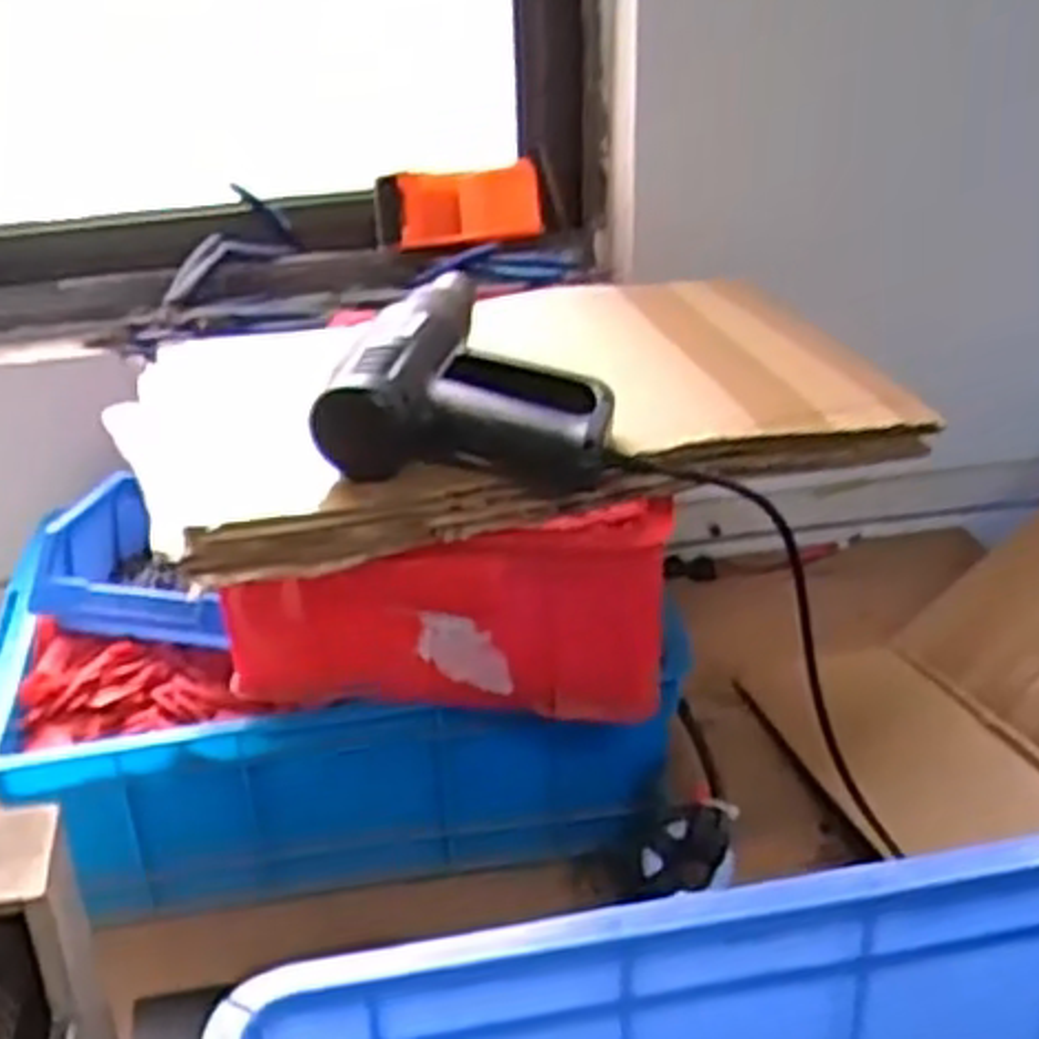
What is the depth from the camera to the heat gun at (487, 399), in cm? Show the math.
Edges: (311, 407), (614, 407)
True size across the view ≈ 19.8 cm
Apparent size = 614 - 311 = 303 px
Focal length ≈ 1230 px
Depth = focal length * true size / apparent size = 1230 * 19.8 / 303 = 80.4 cm
